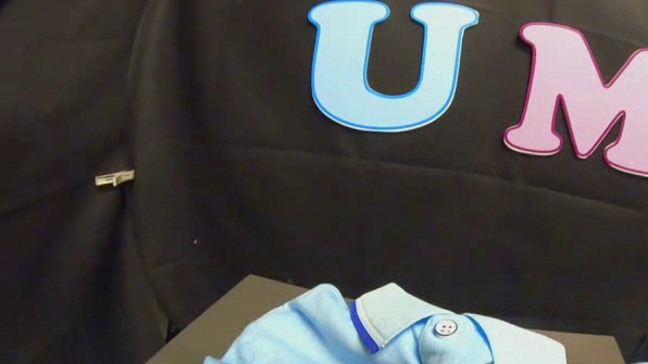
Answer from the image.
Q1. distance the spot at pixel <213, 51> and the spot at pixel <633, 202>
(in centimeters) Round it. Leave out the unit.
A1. 98

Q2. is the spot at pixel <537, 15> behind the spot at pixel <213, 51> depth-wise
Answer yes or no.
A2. No

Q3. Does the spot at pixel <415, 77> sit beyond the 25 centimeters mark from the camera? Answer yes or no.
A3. Yes

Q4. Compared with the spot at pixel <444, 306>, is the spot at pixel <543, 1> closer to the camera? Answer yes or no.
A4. Yes

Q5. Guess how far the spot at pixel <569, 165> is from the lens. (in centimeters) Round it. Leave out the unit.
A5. 54

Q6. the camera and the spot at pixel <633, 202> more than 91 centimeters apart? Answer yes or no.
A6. No

